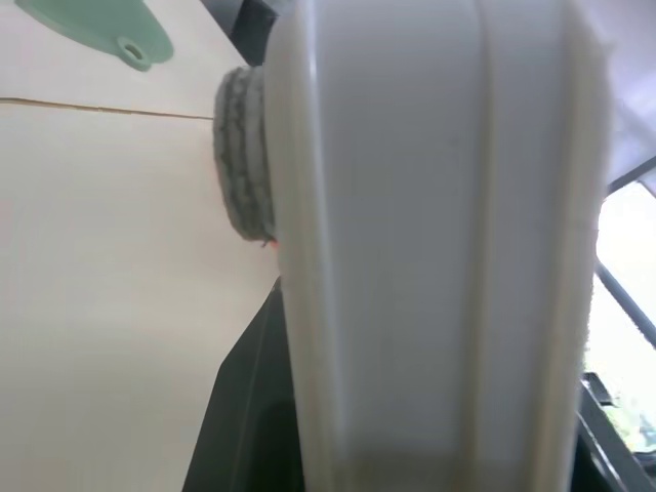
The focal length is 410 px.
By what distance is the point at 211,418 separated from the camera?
59 mm

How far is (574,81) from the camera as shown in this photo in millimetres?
47

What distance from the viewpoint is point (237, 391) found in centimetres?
6.0

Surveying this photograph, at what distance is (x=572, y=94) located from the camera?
4.7cm

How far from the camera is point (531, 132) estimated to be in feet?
0.158

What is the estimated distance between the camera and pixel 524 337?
5.4 centimetres

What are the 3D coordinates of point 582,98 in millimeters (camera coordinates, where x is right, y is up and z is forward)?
(30, 17, 47)

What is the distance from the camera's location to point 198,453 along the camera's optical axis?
57 millimetres

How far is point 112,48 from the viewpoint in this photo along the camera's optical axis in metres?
0.352

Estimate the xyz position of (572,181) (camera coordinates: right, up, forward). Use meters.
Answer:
(0.030, 0.008, 0.049)

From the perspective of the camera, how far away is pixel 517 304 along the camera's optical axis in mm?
53

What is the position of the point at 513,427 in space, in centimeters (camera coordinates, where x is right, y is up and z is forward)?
(2.6, -2.6, 5.7)
